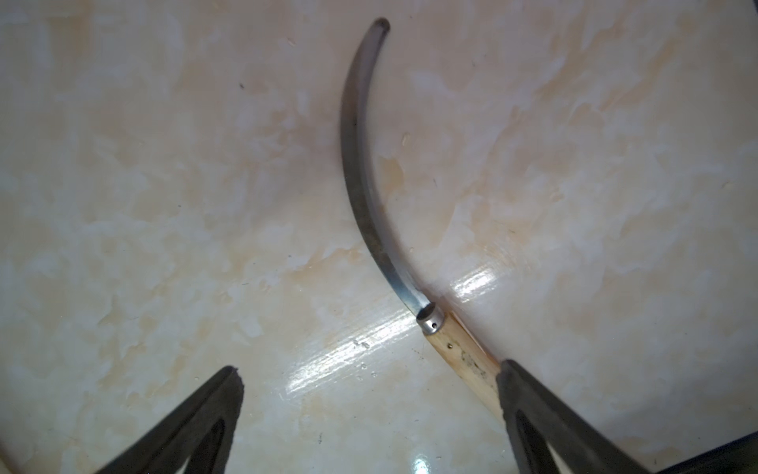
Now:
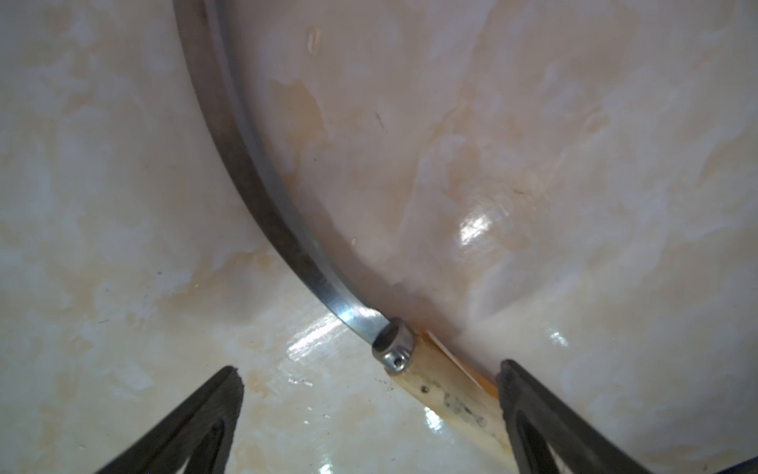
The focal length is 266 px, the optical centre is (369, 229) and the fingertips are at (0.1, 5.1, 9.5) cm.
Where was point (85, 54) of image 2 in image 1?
[287, 133]
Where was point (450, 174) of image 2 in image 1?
[472, 216]
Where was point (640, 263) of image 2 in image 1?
[589, 286]
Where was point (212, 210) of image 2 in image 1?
[331, 221]
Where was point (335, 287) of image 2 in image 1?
[399, 275]
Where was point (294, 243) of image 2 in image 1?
[379, 245]
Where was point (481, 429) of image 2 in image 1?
[484, 380]
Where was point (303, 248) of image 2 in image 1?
[384, 248]
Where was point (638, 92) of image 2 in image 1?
[579, 183]
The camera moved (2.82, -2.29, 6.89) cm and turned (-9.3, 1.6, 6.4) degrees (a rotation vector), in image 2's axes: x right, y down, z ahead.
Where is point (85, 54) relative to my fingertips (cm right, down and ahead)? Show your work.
Same point in image 1: (287, 133)
Lens distortion: small
Without the rotation = (287, 133) rotated by (9.3, -1.6, -6.4) degrees = (259, 91)
Disparity in x = 259 - 85 = 174 px
Pixels from centre = 259 - 369 = -110 px
Depth = (focal length × move right - pixels from centre × move ahead) / disparity = (266 × 2.82 - (-110) × 6.89) / 174 = (750.12 - (-757.9)) / 174 = 1508.02 / 174 = 8.7 cm
Right of the camera ≈ -9.3 cm
Down from the camera ≈ -5.3 cm
From the fingertips = (right, down, depth) - fingertips = (-9.3, -5.3, 8.7) - (0.1, 5.1, 9.5) = (-9.4, -10.4, -0.8) cm
Between the fingers? no
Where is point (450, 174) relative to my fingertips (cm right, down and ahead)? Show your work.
Same point in image 1: (472, 216)
Lens distortion: small, but non-square pixels can throw off triangulation
Estimated depth ≈ 9.7 cm
Right of the camera ≈ 2.9 cm
Down from the camera ≈ -1.8 cm
From the fingertips = (right, down, depth) - fingertips = (2.9, -1.8, 9.7) - (0.1, 5.1, 9.5) = (2.8, -6.9, 0.2) cm
Between the fingers? no
